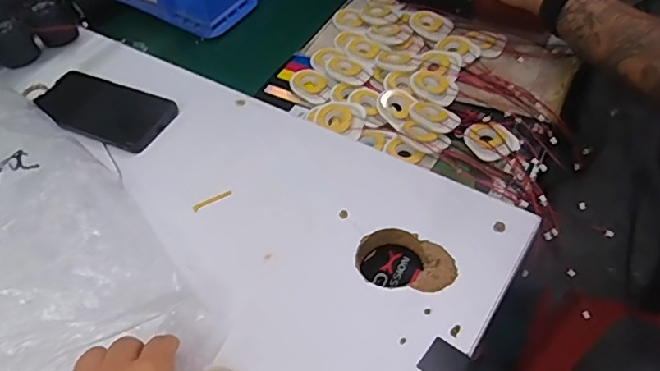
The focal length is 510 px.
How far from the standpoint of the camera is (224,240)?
0.483 m

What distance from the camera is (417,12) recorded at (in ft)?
2.371

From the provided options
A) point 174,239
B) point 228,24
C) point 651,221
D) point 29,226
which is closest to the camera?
point 29,226

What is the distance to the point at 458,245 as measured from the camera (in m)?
0.449

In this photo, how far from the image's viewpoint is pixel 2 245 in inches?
16.28

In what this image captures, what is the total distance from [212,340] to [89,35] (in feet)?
1.701

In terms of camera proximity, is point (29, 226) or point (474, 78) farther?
point (474, 78)

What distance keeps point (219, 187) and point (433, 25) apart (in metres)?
0.382

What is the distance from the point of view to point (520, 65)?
2.125 ft

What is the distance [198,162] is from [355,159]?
16.7 cm

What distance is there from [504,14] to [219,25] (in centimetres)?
40.4

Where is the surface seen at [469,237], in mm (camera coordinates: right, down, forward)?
(128, 48, 453)

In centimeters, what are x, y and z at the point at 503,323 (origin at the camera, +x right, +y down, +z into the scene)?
(35.4, 28.1, 99.6)

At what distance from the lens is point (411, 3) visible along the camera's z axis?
0.745m

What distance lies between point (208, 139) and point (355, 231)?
20.7cm

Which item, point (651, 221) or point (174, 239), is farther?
point (651, 221)

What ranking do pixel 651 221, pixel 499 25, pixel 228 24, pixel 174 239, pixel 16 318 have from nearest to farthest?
pixel 16 318
pixel 174 239
pixel 651 221
pixel 499 25
pixel 228 24

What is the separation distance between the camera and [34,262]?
419mm

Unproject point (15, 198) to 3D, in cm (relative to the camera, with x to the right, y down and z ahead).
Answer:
(-25.5, 1.2, 44.2)

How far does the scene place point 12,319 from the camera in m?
0.378

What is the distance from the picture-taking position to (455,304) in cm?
41.2

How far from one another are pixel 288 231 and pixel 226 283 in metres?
0.073

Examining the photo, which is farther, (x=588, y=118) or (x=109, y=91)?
(x=588, y=118)
